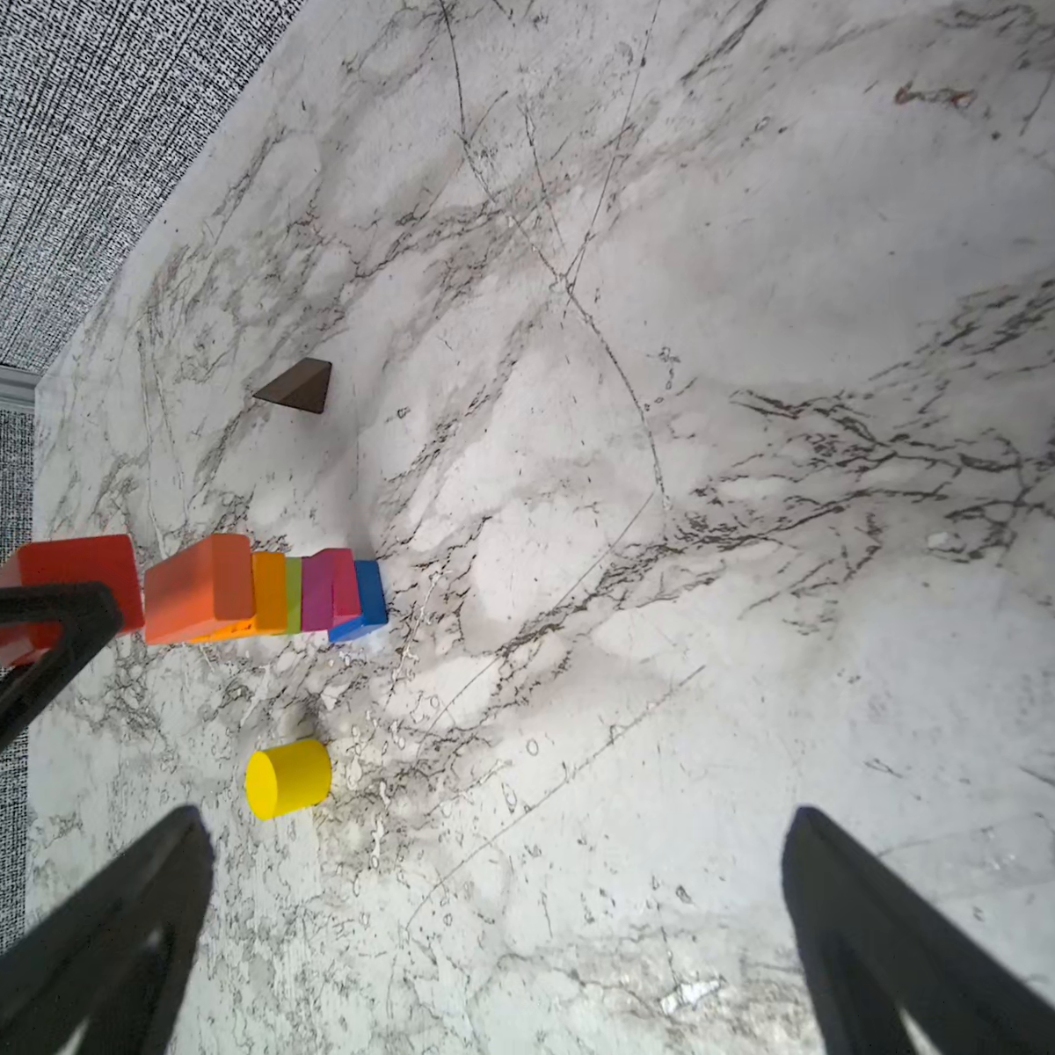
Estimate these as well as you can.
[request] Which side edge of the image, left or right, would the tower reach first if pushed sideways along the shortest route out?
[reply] left
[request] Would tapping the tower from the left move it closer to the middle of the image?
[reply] yes
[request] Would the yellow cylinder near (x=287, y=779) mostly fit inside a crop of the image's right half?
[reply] no
